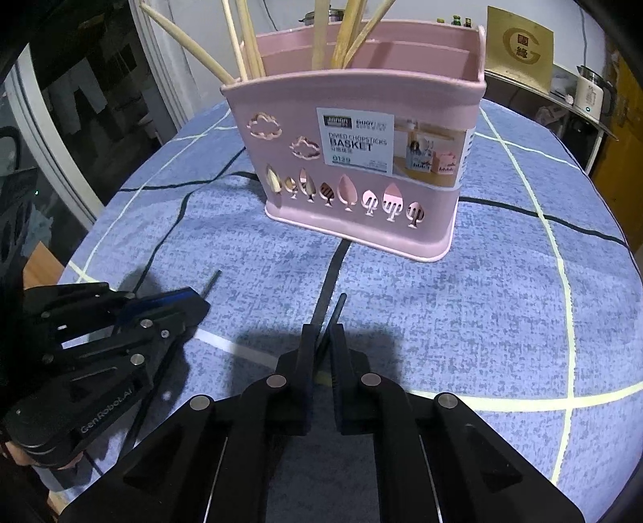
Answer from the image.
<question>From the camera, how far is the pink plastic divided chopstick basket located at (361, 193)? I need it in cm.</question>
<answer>around 13.6 cm</answer>
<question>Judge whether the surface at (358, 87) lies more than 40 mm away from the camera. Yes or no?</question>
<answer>yes</answer>
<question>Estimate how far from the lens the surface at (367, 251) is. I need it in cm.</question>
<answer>around 15.6 cm</answer>
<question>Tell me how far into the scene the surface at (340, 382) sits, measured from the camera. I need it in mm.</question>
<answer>around 79 mm</answer>
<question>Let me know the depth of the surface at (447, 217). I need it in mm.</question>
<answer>around 126 mm</answer>
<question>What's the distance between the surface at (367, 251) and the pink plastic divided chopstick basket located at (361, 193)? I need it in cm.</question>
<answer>around 3.8 cm</answer>
